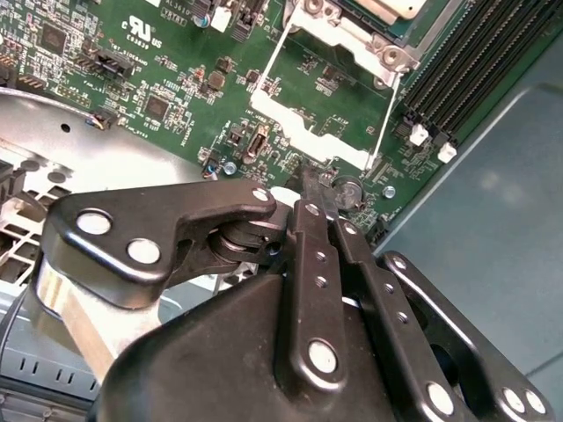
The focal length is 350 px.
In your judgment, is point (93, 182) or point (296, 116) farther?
point (93, 182)

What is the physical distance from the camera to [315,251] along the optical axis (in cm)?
9.4

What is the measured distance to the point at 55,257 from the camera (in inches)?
2.63

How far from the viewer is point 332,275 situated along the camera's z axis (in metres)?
0.088

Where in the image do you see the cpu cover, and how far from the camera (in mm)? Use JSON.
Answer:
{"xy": [304, 132], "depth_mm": 201}

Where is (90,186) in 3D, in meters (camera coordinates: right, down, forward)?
(-0.131, -0.015, 0.238)

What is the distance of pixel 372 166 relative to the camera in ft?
0.697

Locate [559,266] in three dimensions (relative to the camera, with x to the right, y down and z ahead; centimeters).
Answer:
(10.3, 2.1, 12.7)

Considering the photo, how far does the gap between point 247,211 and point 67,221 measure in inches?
1.90

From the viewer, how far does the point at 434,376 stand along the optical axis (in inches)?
2.76

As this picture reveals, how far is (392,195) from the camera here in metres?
0.221

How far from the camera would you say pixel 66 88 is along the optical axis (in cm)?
18.9

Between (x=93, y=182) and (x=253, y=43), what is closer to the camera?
(x=253, y=43)

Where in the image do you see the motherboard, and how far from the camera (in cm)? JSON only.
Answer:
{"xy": [177, 78], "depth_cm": 18.6}

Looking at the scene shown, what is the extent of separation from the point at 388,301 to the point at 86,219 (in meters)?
0.072

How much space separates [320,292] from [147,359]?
3.9cm

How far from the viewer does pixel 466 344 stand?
0.306 feet

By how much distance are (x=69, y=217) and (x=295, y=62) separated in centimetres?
14.7

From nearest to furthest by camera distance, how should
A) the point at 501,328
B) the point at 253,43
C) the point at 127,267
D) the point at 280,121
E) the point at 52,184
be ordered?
the point at 127,267 < the point at 501,328 < the point at 253,43 < the point at 280,121 < the point at 52,184
